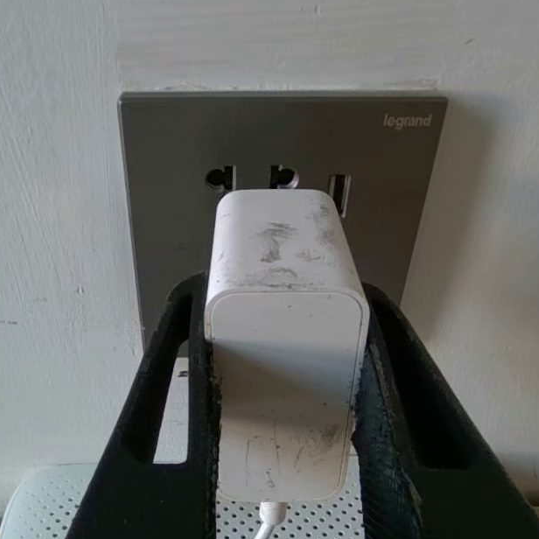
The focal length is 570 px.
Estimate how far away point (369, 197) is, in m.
0.174
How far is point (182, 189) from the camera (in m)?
0.169
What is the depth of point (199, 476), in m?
0.080
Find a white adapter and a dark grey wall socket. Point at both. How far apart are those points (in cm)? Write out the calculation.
White adapter: at (285, 297), depth ~ 10.0 cm
Dark grey wall socket: at (344, 143), depth ~ 16.4 cm
Offset in the image plane ~ 5.3 cm
Depth offset = 16.4 - 10.0 = 6.4 cm
Straight-line distance = sqrt(offset in the image plane**2 + depth offset**2) = sqrt(5.3**2 + 6.4**2) = 8.3 cm
